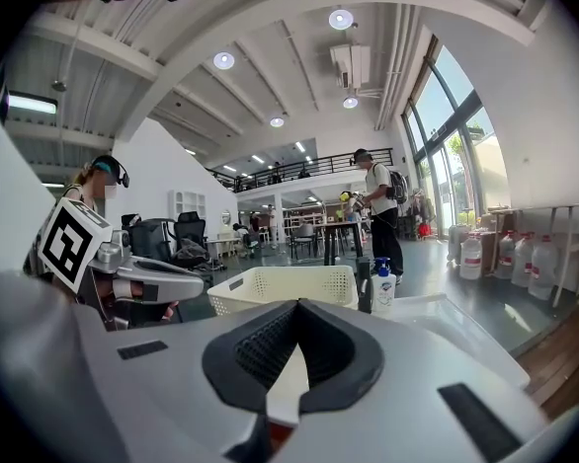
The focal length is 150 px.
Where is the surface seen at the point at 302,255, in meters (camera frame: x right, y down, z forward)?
(0.333, 0.602, 3.743)

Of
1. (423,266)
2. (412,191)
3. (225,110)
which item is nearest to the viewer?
(423,266)

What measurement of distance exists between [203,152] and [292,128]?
499.1cm

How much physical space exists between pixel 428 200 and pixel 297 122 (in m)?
6.071

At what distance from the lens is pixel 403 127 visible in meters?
3.710

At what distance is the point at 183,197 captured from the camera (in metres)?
3.206

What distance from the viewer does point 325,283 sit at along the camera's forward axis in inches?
18.49

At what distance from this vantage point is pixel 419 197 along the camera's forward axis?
330.3 cm

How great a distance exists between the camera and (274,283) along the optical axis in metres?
0.527

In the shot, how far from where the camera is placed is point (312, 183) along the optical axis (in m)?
5.975

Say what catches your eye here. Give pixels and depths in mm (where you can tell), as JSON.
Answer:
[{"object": "basket", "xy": [289, 282], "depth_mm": 511}, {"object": "sink", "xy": [447, 323]}]

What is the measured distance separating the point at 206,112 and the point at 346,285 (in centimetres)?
771.6

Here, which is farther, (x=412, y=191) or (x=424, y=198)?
(x=412, y=191)

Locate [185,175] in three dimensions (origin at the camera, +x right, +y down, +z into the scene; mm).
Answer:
(-2750, -1451, 3374)

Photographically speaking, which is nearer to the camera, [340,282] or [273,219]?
[340,282]

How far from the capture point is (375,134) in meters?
4.982

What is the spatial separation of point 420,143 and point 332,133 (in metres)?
3.538

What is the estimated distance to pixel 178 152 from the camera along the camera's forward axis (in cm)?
317.1
